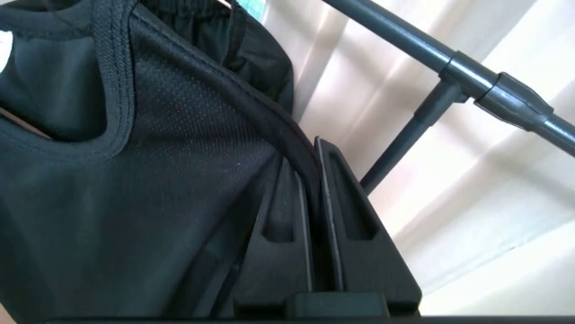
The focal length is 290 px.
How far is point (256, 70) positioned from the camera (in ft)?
1.706

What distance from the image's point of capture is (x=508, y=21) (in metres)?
0.352

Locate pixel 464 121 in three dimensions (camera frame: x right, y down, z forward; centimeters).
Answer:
(28.2, -6.2, 45.8)

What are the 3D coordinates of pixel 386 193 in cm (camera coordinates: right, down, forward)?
(21.1, 6.7, 60.9)

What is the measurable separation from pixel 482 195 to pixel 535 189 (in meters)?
0.073

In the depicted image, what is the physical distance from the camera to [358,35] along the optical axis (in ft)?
1.522

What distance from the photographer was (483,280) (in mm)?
554

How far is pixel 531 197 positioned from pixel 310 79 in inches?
16.32

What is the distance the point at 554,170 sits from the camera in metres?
0.419

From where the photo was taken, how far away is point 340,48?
489 millimetres

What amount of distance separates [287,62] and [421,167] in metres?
0.315

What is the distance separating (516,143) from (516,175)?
2.18 inches

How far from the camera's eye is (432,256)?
610 mm

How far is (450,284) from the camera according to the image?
60.7cm

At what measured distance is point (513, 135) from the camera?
0.431m

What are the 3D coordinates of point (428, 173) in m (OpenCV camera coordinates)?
(0.263, 0.022, 0.536)

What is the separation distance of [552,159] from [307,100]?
399 mm

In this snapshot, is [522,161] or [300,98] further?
[300,98]

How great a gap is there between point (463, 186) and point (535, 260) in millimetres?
166

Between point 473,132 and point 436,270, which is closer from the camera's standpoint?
point 473,132
